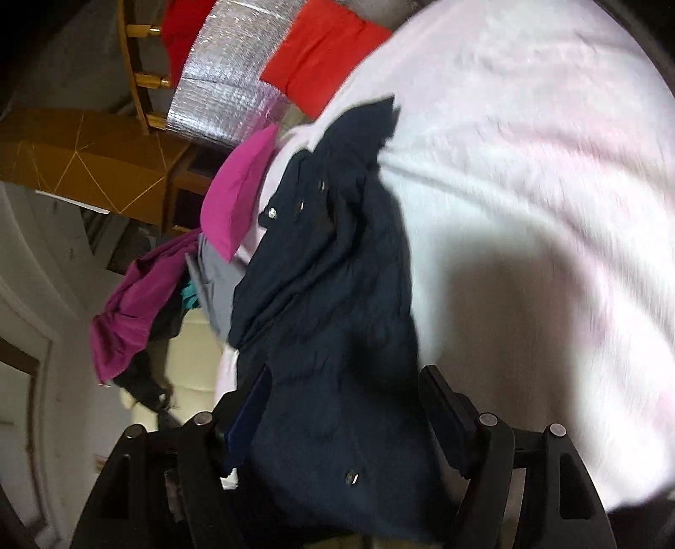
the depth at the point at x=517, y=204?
11.7 cm
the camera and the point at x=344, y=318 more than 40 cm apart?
No
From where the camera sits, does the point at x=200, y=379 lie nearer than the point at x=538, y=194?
No
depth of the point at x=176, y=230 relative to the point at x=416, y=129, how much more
89.1 cm
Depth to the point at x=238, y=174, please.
58.8 cm
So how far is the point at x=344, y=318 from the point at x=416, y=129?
20.3 cm
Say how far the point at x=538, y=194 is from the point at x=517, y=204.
1.6 cm
